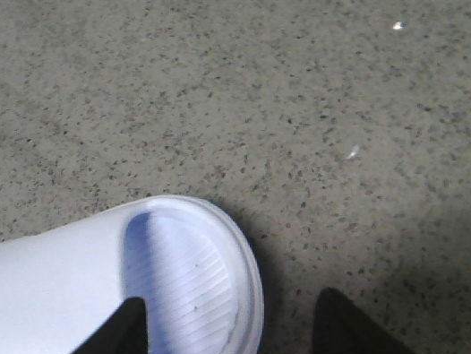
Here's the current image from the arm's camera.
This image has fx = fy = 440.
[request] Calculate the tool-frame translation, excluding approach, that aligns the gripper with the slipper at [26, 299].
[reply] 3.2 in to the left, 1.0 in down
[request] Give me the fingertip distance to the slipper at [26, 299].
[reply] 3.9 in
